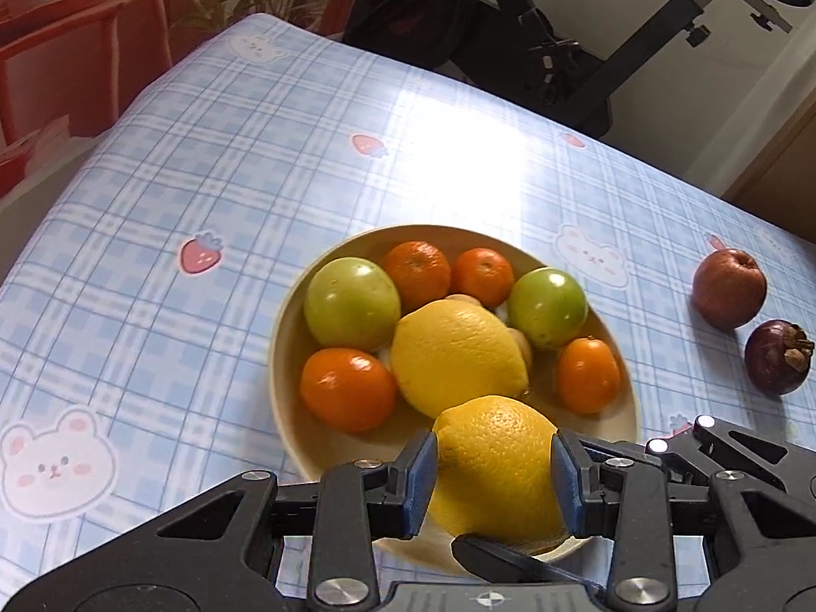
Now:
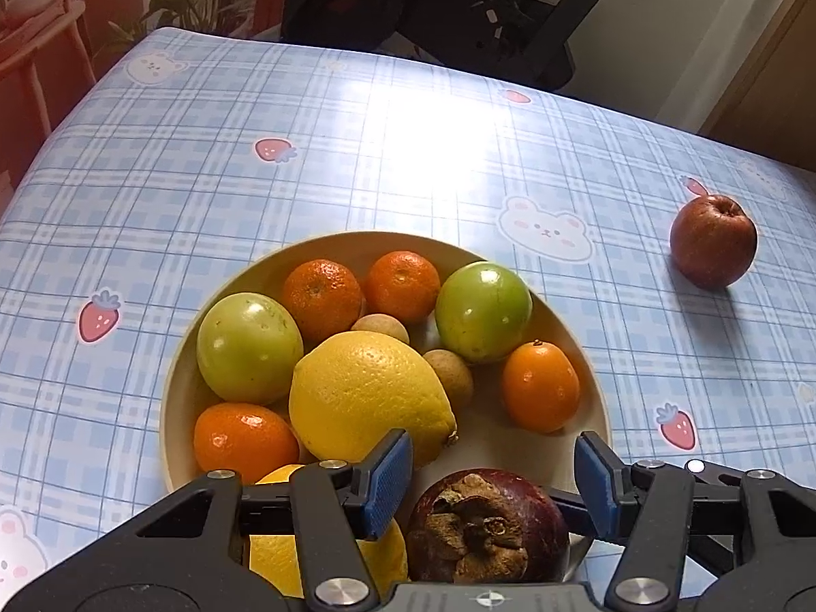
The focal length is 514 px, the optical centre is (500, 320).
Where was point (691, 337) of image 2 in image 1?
[702, 365]
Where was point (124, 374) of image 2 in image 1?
[222, 307]
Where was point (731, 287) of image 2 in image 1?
[738, 330]
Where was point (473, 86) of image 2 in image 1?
[537, 125]
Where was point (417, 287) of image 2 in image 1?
[497, 279]
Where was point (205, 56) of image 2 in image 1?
[303, 49]
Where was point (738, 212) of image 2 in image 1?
[753, 266]
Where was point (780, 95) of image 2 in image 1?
[800, 173]
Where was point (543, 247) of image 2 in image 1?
[589, 270]
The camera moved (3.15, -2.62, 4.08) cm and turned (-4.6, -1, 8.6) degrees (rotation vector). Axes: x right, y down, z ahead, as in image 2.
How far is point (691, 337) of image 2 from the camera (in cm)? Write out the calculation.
In image 1: (702, 365)
Lens distortion: too large to triangulate
Depth by eye: about 27.3 cm
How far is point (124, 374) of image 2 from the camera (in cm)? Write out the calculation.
In image 1: (222, 307)
Lens distortion: too large to triangulate
Depth by eye: about 16.6 cm
